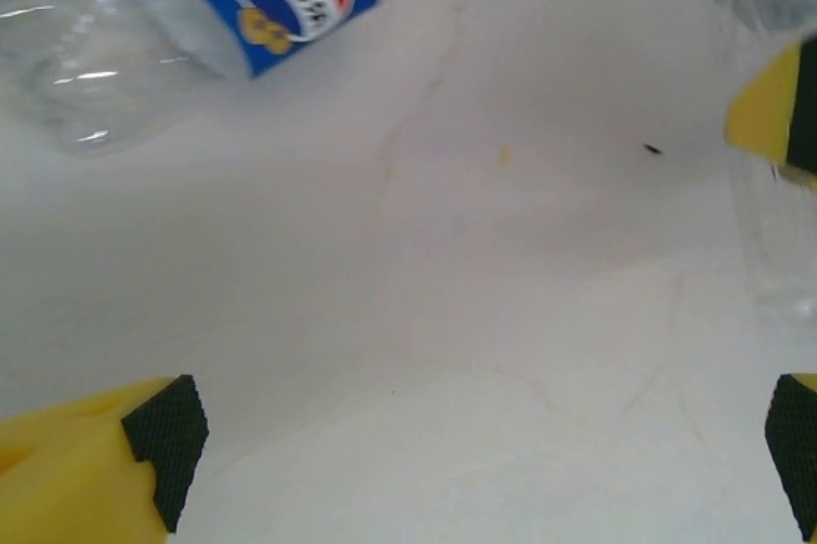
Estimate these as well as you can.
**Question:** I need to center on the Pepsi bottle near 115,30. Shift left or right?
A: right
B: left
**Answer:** B: left

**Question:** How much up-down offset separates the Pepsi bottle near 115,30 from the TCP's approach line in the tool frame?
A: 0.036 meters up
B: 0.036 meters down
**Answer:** A: 0.036 meters up

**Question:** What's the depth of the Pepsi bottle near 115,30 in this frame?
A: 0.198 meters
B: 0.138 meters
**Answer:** A: 0.198 meters

